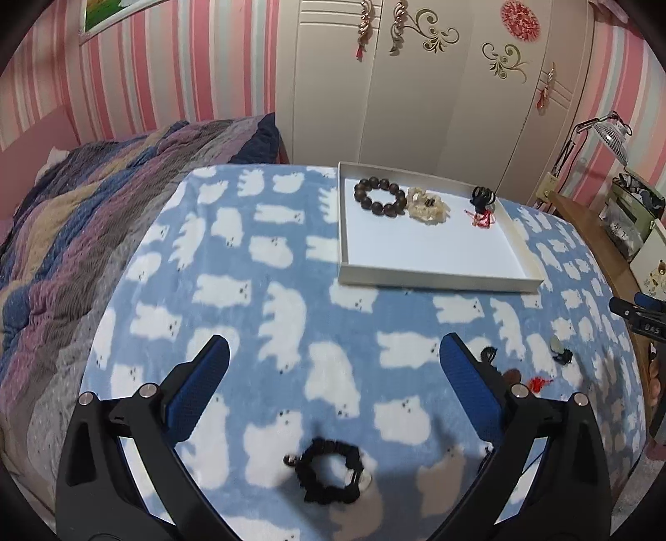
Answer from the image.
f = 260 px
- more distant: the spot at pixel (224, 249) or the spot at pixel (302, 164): spot at pixel (302, 164)
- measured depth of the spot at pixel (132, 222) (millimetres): 614
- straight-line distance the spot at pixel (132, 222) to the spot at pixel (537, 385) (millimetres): 1010
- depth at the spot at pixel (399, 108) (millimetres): 947
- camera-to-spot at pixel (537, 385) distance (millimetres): 223
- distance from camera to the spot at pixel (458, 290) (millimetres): 320
